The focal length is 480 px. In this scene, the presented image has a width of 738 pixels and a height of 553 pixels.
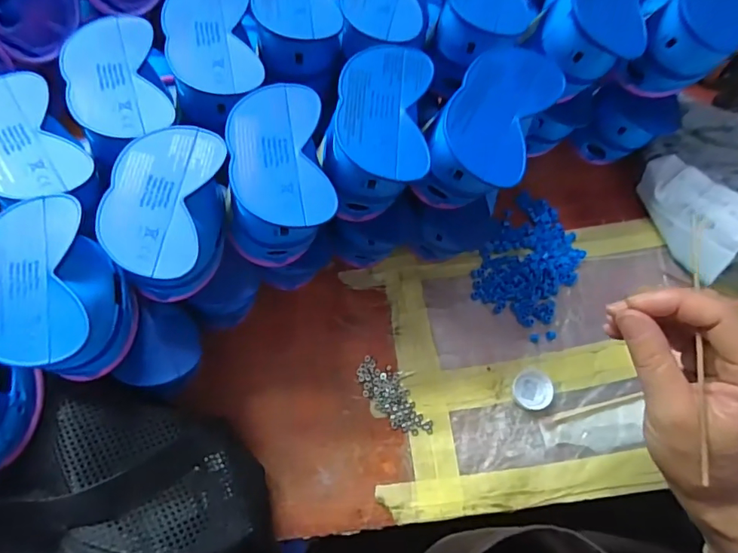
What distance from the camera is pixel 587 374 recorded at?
15.53 inches

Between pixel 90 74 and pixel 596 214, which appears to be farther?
pixel 596 214

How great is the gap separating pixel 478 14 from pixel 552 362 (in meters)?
0.273

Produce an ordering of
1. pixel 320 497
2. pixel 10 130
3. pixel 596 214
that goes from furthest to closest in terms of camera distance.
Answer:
1. pixel 596 214
2. pixel 320 497
3. pixel 10 130

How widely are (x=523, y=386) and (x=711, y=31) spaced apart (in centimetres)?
29.2

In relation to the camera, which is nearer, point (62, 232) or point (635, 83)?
point (62, 232)

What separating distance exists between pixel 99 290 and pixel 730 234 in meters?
0.472

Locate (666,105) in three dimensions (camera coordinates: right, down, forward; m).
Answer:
(0.258, -0.148, 0.414)

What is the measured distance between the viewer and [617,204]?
466mm

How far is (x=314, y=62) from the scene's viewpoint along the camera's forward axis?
348 mm

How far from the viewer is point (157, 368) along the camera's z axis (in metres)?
0.323

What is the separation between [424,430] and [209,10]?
0.345m

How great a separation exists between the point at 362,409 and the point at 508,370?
0.125 m

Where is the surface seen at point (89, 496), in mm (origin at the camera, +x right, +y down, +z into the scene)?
(-166, 131, 286)

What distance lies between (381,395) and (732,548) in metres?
0.234

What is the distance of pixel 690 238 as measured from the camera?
411mm

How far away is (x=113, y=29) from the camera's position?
1.062 feet

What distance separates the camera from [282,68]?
1.134ft

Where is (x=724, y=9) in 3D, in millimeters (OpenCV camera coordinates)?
(247, -185, 331)

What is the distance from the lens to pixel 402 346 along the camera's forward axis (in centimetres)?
40.4

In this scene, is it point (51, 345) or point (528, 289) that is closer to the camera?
point (51, 345)

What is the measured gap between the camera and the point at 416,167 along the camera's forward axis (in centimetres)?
28.5

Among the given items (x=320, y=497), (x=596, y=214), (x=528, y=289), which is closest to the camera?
(x=320, y=497)
